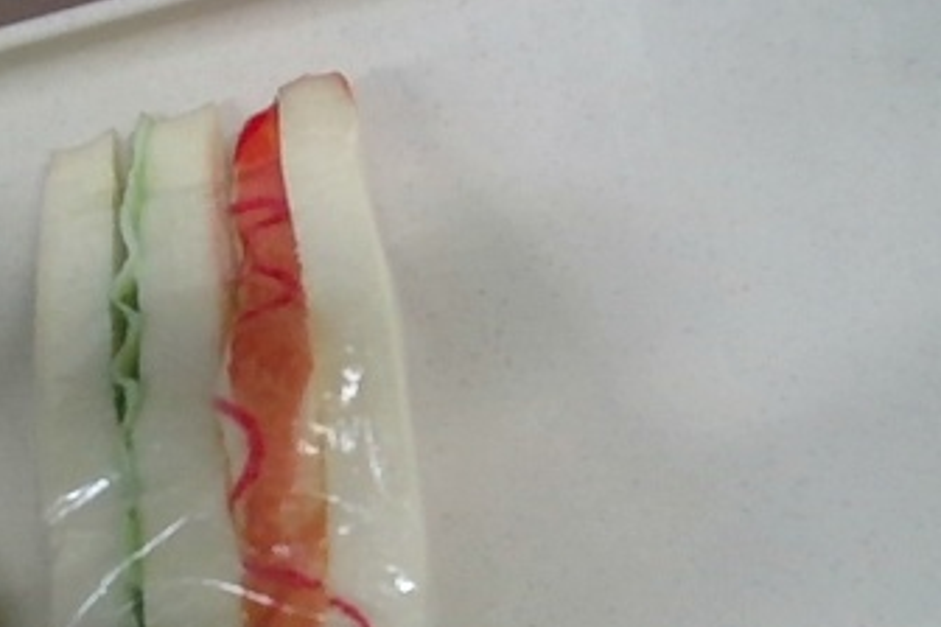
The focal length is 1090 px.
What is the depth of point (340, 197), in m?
0.146
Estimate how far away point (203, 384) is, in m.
0.132
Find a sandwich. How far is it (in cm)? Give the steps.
Position in the image: (219, 480)
Opposite edges: (45, 541), (425, 522)
Apparent span = sqrt((425 - 45)^2 + (541 - 522)^2) = 380 px
True span: about 4.5 cm
Distance = focal length * true span / apparent span = 1090 * 4.5 / 380 = 12.9 cm
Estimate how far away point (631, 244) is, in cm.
18.9
